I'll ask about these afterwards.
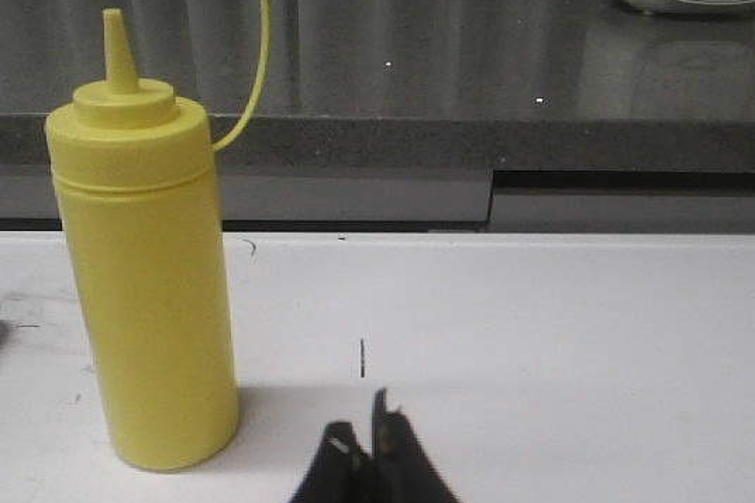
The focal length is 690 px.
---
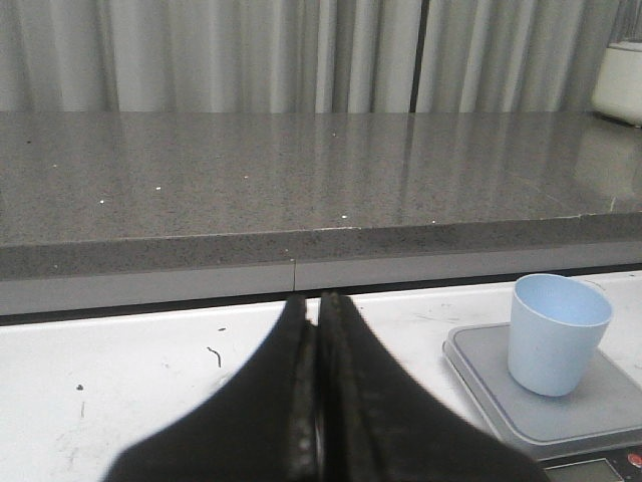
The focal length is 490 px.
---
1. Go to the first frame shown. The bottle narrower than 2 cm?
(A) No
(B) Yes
A
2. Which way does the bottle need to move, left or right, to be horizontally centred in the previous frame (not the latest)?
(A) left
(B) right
B
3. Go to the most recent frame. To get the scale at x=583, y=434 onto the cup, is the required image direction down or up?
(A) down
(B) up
B
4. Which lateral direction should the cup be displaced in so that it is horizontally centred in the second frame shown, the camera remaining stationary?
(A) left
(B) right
A
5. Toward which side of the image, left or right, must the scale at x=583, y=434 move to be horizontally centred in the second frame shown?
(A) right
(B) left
B
